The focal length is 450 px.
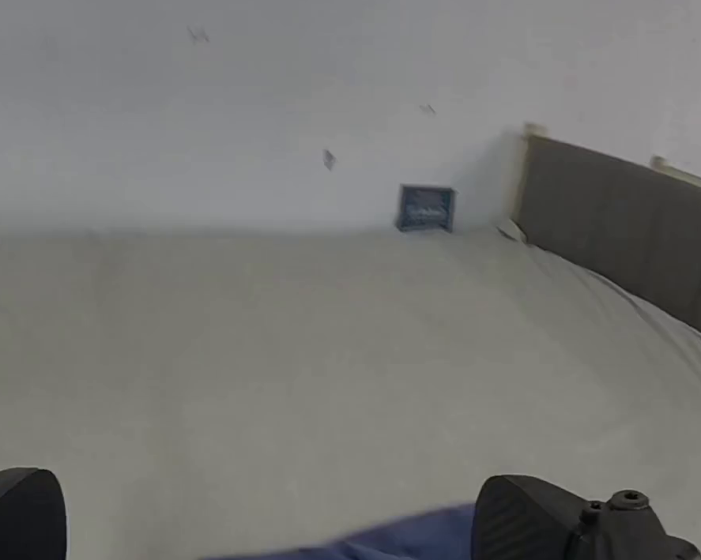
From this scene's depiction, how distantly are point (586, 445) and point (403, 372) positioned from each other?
0.26 meters

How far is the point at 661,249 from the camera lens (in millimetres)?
826

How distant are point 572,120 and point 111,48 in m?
1.39

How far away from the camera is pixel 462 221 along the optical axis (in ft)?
4.42

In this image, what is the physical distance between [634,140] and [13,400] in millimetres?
1987

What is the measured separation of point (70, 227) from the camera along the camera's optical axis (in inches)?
36.99

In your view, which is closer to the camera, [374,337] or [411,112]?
[374,337]

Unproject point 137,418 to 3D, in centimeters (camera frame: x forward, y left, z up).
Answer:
(44.2, 22.9, -15.6)

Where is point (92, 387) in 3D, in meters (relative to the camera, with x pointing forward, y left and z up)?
(0.468, 0.303, -0.133)

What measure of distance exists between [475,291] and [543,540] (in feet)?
2.74

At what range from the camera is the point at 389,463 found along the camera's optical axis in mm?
455

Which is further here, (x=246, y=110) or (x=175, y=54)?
(x=246, y=110)

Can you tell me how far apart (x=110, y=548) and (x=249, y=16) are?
1.04 m

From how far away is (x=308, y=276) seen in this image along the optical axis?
0.86m

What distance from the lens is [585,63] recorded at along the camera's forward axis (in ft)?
4.24

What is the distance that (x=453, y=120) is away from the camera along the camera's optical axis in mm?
1204

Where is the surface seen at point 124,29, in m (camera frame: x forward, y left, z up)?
(0.813, 0.486, 0.565)

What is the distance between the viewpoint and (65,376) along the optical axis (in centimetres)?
47.1

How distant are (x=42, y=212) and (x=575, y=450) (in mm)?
1154

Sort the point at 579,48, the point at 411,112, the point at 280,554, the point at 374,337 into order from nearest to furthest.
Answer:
1. the point at 280,554
2. the point at 374,337
3. the point at 411,112
4. the point at 579,48

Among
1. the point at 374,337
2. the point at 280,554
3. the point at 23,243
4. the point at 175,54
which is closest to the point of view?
the point at 280,554

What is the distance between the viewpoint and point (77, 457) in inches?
14.57

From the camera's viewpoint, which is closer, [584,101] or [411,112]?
[411,112]
